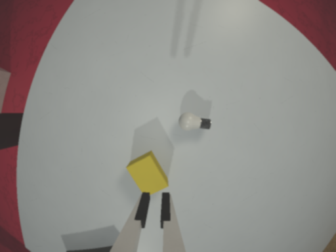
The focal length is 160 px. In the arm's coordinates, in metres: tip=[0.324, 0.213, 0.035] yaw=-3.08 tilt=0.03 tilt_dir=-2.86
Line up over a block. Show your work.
Block: at (147, 173)
Going straight down, the gripper lands at: (158, 171)
Offset right in the picture ~ -0.011 m
Offset up in the picture ~ -0.002 m
Picture right, in the arm's axes = (cos(yaw), sin(yaw)) = (cos(-3.08), sin(-3.08)) = (-0.998, -0.062)
Picture up, in the arm's axes = (-sin(yaw), cos(yaw)) = (0.062, -0.998)
Move = offset right * picture right + offset up * picture up = -0.011 * (-0.998, -0.062) + (-0.002) * (0.062, -0.998) = (0.011, 0.003) m
Target = tip + move = (0.324, 0.213) + (0.011, 0.003) = (0.335, 0.216) m
Length of the move = sqrt(0.011**2 + 0.003**2) = 0.011 m
Lined up to begin with (within 0.02 m)? 0.011 < 0.02, so yes
